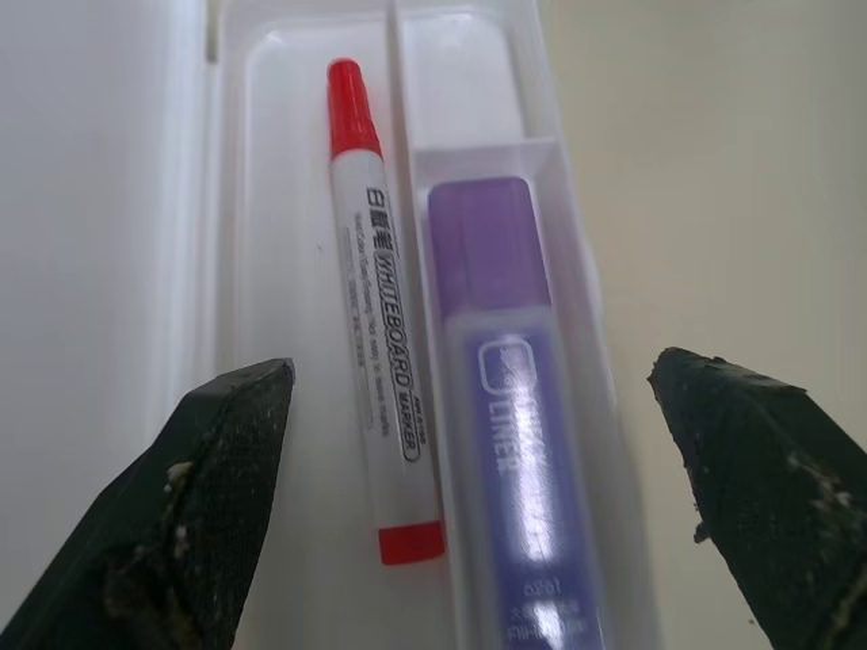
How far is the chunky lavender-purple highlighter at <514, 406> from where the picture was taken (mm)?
118
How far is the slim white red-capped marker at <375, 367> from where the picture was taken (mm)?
132
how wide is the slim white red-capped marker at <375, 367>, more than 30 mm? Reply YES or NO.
NO
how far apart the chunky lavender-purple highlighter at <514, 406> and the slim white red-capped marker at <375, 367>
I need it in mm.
35
